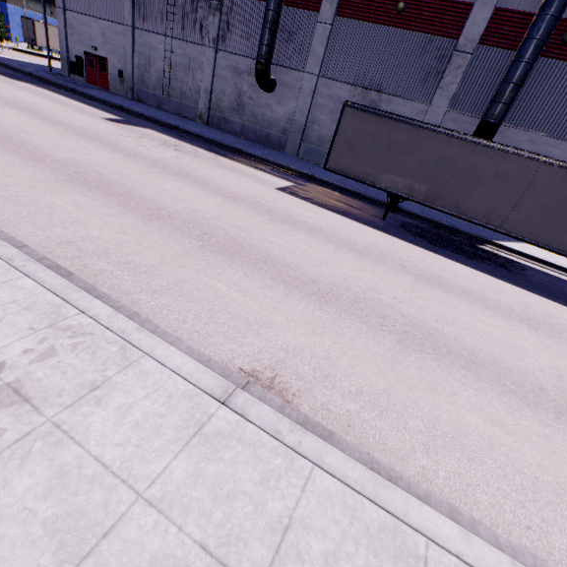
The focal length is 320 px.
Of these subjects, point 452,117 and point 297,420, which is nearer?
point 297,420

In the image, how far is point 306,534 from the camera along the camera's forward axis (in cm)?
283

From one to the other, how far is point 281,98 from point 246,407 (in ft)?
75.6

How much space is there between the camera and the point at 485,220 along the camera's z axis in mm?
12820

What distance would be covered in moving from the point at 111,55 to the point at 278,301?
3141 cm

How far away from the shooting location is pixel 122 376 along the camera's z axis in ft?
12.2

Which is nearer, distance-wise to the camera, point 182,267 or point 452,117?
point 182,267

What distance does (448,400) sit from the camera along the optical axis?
210 inches

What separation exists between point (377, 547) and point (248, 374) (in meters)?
2.49

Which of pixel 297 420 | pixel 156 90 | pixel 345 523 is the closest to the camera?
pixel 345 523

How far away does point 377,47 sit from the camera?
18777mm

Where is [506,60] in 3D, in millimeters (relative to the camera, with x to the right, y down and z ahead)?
(11238, -11225, 16729)

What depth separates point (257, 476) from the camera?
124 inches

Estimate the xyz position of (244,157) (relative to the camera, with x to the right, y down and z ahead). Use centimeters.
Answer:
(-234, -742, 1892)

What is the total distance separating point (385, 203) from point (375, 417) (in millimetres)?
14468

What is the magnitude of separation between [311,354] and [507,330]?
5969 mm

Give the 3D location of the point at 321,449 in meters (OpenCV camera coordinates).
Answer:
(0.43, 1.91, 3.58)

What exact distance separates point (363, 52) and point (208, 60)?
11.1m

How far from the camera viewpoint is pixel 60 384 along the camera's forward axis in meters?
3.40

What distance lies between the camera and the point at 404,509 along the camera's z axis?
128 inches

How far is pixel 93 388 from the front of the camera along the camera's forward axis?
3.47 metres

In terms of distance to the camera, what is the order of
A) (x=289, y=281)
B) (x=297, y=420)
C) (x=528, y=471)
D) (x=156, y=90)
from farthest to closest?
1. (x=156, y=90)
2. (x=289, y=281)
3. (x=528, y=471)
4. (x=297, y=420)
